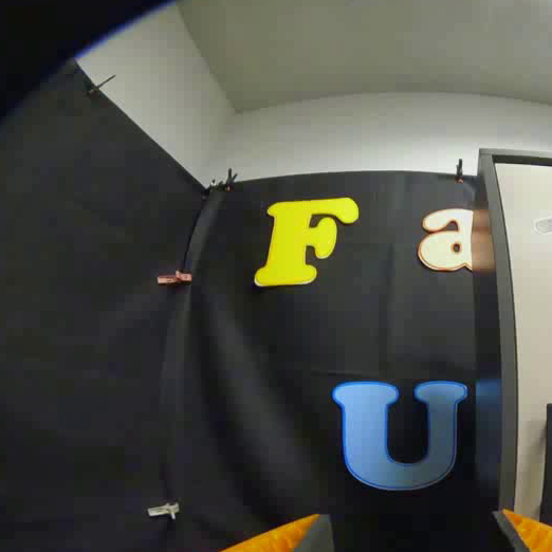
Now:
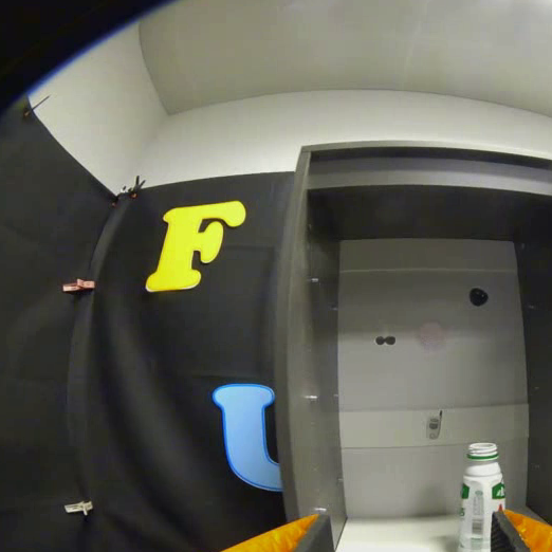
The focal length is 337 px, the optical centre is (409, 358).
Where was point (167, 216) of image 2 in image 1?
[272, 210]
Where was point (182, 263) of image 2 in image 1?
[294, 258]
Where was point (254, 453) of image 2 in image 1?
[374, 453]
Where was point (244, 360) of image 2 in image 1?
[368, 358]
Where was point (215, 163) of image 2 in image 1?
[316, 159]
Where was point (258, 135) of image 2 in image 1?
[358, 134]
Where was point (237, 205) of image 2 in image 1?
[349, 202]
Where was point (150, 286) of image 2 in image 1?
[259, 280]
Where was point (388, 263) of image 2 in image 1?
hidden
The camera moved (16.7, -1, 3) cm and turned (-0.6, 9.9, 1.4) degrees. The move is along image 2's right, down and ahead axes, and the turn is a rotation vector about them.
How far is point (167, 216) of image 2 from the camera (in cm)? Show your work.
In image 1: (272, 210)
Lens distortion: too large to triangulate
Depth by eye ≈ 75.9 cm
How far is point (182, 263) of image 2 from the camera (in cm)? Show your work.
In image 1: (294, 258)
Lens distortion: too large to triangulate
Depth by eye ≈ 76.0 cm
